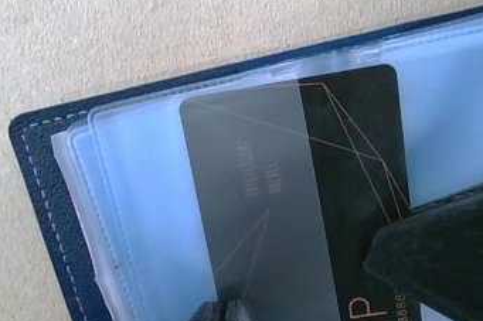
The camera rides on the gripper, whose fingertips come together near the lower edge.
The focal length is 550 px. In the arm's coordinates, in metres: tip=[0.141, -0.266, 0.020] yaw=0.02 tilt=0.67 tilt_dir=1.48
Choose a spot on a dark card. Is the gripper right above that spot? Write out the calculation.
Dark card: at (298, 160)
Spot straight below the gripper: (221, 303)
Offset right in the picture: about 0.020 m
Offset up in the picture: about 0.041 m
Picture right, in the arm's axes = (cos(yaw), sin(yaw)) = (cos(0.02), sin(0.02)) = (1.000, 0.020)
Picture up, in the arm's axes = (-sin(yaw), cos(yaw)) = (-0.020, 1.000)
Move = offset right * picture right + offset up * picture up = 0.020 * (1.000, 0.020) + 0.041 * (-0.020, 1.000) = (0.019, 0.041) m
Target = tip + move = (0.141, -0.266) + (0.019, 0.041) = (0.160, -0.225) m
Distance to move = sqrt(0.019^2 + 0.041^2) = 0.045 m
Lined up (within 0.02 m)? 0.045 >= 0.02, so no
